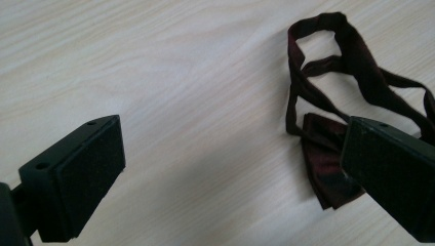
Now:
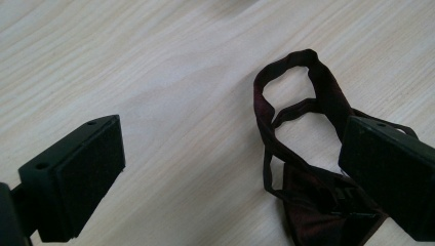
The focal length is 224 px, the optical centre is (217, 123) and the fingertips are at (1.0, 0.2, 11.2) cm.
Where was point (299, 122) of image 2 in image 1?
[322, 80]
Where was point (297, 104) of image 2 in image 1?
[323, 59]
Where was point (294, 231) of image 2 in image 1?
[311, 169]
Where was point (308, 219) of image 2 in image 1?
[325, 159]
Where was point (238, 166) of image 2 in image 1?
[262, 111]
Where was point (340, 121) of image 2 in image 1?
[365, 78]
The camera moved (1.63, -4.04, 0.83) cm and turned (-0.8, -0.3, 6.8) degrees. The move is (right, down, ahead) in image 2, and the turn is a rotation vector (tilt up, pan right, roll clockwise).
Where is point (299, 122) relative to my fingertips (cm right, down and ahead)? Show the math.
In image 1: (322, 80)
Lens distortion: small
Corrected for the turn = (322, 80) rotated by (0.8, 0.3, -6.8) degrees = (318, 64)
Parallax in y = 64 - 122 = -58 px
Pixels from centre = 64 - 123 = -59 px
Depth = (focal length * move down - pixels from centre * move ahead) / parallax = (224 * (-4.04) - (-59) * 0.83) / (-58) = (-904.96 - (-48.97)) / (-58) = -855.99 / (-58) = 14.8 cm
Right of the camera = (x - centre x) * depth / focal length = (299 - 217) * 14.8 / 224 = 5.4 cm
Down from the camera = (y - centre y) * depth / focal length = (122 - 123) * 14.8 / 224 = -0.1 cm
Offset = (right, down, depth) - fingertips = (5.4, -0.1, 14.8) - (1.0, 0.2, 11.2) = (4.4, -0.3, 3.6) cm
Would the fingertips close on that exact spot? no
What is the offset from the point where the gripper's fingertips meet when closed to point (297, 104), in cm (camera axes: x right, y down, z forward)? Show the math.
In image 1: (323, 59)
Lens distortion: small
Corrected for the turn = (323, 59) rotated by (0.8, 0.3, -6.8) degrees = (316, 43)
Parallax in y = 43 - 104 = -61 px
Pixels from centre = 43 - 123 = -80 px
Depth = (focal length * move down - pixels from centre * move ahead) / parallax = (224 * (-4.04) - (-80) * 0.83) / (-61) = (-904.96 - (-66.4)) / (-61) = -838.56 / (-61) = 13.7 cm
Right of the camera = (x - centre x) * depth / focal length = (297 - 217) * 13.7 / 224 = 4.9 cm
Down from the camera = (y - centre y) * depth / focal length = (104 - 123) * 13.7 / 224 = -1.2 cm
Offset = (right, down, depth) - fingertips = (4.9, -1.2, 13.7) - (1.0, 0.2, 11.2) = (3.9, -1.4, 2.5) cm
Would the fingertips close on that exact spot? no
